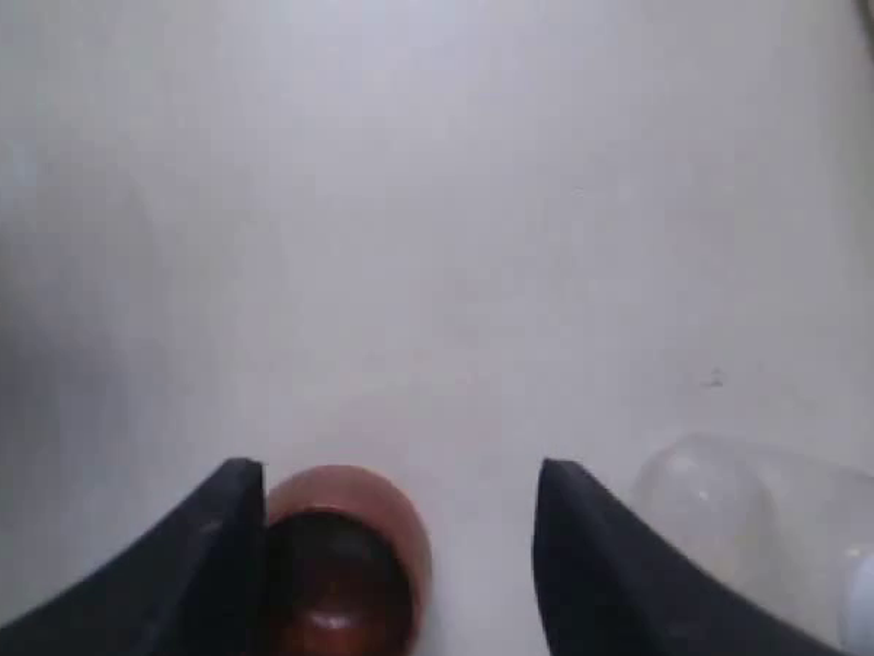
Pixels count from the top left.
Up or down in image to aim the fingers at the wooden cup at pixel (343, 584) ... down
measured depth of the bottle at pixel (736, 509) ... 30.5 cm
the wooden cup at pixel (343, 584) left or right of hand ... left
left or right from the jaws to the bottle at pixel (736, 509) ... right
the wooden cup at pixel (343, 584) z distance from camera ... 29.9 cm
